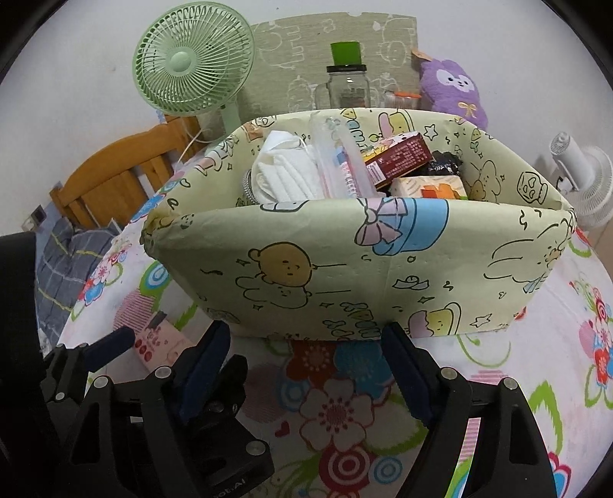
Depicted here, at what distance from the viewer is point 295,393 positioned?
0.394 feet

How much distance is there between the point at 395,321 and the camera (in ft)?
0.353

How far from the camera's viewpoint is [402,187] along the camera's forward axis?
13.4cm

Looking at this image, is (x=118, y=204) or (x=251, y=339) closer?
(x=251, y=339)

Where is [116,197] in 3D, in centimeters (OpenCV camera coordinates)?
(-68.8, -23.7, 63.5)

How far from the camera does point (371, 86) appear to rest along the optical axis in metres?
0.409

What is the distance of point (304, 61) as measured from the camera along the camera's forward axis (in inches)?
14.99

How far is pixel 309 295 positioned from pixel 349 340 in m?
0.060

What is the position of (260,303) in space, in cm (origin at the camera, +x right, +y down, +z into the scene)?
(-2.0, 1.9, 10.4)

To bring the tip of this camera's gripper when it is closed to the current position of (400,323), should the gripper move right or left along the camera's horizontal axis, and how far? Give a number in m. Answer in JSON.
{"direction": "right", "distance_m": 0.048}

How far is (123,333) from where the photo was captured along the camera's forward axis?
5.41 inches

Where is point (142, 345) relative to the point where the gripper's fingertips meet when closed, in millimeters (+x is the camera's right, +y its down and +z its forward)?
(-128, 29, 16)

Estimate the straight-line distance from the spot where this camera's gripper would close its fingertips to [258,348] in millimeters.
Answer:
39

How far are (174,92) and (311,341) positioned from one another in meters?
0.398

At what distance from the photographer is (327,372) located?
0.126 meters

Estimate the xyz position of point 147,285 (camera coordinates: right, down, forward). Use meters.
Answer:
(-0.159, 0.023, 0.200)

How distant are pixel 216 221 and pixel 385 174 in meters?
0.116

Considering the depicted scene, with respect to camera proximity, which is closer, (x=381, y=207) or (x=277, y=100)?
(x=381, y=207)

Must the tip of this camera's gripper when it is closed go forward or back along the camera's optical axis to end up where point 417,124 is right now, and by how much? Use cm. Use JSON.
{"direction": "forward", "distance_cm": 2.7}

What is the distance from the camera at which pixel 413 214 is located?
0.205 ft

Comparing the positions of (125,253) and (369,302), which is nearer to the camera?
(369,302)

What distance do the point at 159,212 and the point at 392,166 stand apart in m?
0.137

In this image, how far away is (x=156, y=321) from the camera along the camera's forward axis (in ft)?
0.529

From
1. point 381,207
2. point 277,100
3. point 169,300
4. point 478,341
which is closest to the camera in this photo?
point 381,207

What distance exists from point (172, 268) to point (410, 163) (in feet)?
0.494

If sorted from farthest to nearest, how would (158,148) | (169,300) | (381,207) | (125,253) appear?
(158,148) > (125,253) > (169,300) > (381,207)

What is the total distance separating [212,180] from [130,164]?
698 millimetres
